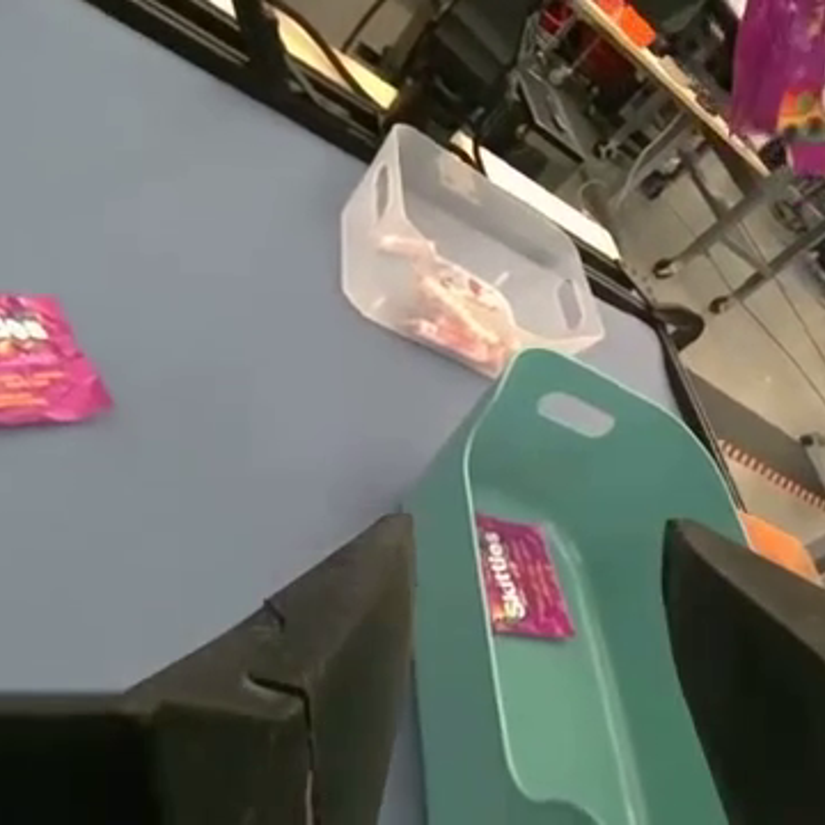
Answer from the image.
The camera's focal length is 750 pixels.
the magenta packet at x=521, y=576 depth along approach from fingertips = 30 centimeters.
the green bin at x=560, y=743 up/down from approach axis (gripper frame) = Down: 26 centimeters.
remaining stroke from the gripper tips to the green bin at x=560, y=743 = 22 centimeters.
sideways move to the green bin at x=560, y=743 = Right: 3 centimeters.
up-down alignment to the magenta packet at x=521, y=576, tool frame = Down: 20 centimeters.
